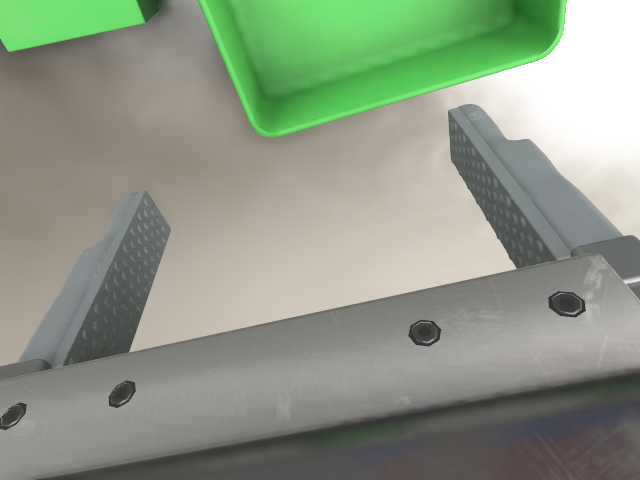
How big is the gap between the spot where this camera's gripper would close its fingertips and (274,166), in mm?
93

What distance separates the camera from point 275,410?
0.195 ft

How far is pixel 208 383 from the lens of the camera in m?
0.066

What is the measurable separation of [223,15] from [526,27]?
0.426ft

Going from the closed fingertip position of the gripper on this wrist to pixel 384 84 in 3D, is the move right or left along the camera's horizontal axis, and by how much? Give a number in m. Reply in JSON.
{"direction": "right", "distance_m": 0.037}

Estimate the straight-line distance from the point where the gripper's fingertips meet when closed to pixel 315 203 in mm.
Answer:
108

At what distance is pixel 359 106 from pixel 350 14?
49 millimetres

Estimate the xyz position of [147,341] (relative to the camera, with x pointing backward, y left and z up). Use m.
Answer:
(-0.339, 0.141, -0.083)

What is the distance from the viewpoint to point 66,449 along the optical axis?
0.209 feet

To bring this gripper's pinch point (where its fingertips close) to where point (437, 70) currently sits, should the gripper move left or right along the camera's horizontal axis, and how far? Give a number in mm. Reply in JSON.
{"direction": "right", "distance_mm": 59}

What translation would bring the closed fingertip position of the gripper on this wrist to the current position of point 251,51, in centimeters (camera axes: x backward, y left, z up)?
(-4.4, 2.4, 6.5)

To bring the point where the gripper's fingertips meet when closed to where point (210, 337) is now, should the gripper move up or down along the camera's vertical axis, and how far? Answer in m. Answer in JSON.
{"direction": "down", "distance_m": 0.041}

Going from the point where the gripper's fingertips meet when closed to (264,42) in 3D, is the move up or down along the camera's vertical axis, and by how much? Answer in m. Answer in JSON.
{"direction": "up", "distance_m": 0.069}

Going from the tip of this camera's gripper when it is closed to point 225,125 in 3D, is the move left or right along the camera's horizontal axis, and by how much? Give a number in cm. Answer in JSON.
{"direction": "left", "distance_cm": 4.3}

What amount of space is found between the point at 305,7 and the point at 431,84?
0.068 meters

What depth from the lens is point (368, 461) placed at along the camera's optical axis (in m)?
0.051

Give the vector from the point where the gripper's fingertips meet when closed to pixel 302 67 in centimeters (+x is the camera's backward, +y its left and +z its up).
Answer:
(-5.1, 0.0, 6.1)

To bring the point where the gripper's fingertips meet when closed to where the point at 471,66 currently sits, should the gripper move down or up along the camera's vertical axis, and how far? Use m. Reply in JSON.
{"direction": "up", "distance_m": 0.049}

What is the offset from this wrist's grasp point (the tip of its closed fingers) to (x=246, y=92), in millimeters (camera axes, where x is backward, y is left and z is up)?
(-20, 23, 37)

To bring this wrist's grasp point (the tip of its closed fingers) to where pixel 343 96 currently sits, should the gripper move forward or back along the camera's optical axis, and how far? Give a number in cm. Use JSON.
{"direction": "forward", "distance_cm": 3.5}
